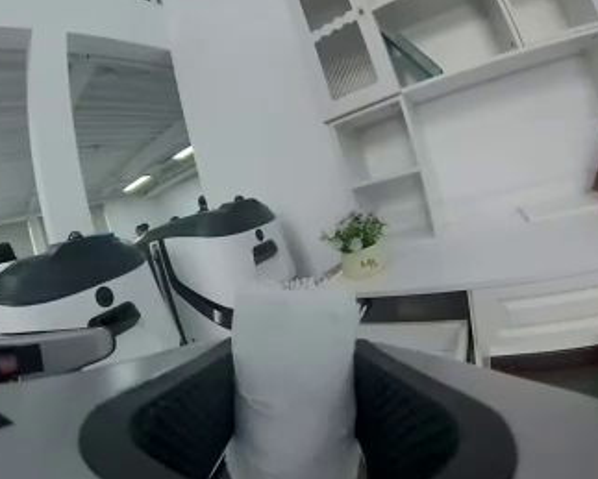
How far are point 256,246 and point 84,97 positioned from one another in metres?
2.65

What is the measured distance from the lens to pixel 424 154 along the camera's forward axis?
2.906ft

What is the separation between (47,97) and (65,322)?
1321 millimetres

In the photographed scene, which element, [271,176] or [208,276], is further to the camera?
[271,176]

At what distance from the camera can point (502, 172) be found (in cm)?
88.5

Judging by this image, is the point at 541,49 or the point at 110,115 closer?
the point at 541,49

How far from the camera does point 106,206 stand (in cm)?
608.0

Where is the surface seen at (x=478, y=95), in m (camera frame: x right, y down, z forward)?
(0.669, -0.522, 0.848)

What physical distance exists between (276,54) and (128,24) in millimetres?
1311

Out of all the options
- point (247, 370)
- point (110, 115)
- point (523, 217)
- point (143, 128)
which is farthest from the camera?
point (143, 128)

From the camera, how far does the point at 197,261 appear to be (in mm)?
1019

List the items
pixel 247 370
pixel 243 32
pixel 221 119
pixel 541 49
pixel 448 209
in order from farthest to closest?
pixel 221 119 → pixel 243 32 → pixel 448 209 → pixel 541 49 → pixel 247 370

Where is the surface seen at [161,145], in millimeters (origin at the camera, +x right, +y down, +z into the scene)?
(-2274, -1530, 4186)

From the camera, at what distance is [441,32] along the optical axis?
2.750 ft

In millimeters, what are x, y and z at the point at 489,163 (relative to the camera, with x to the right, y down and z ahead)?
(713, -271, 901)

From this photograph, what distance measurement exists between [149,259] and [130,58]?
5.648ft

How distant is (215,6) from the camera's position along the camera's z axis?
1.36 meters

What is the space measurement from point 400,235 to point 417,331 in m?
0.48

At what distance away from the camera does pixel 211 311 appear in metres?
1.02

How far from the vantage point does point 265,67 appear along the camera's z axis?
1287 millimetres

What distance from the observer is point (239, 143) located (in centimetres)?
153.2

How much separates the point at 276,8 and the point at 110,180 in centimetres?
569.4

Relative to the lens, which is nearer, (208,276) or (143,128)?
(208,276)
